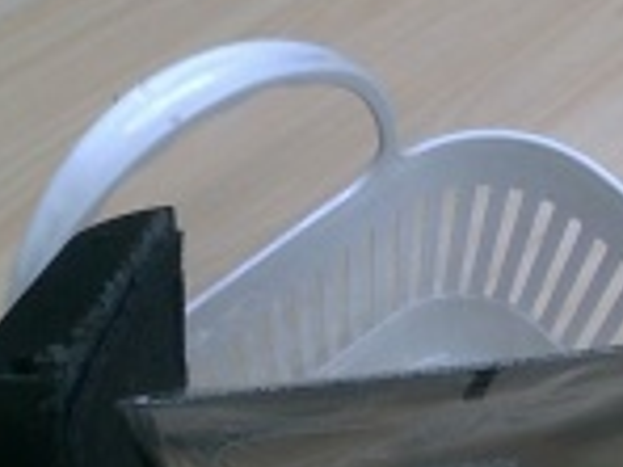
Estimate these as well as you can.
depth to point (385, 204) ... 211 mm.
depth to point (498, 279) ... 249 mm.
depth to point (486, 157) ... 212 mm.
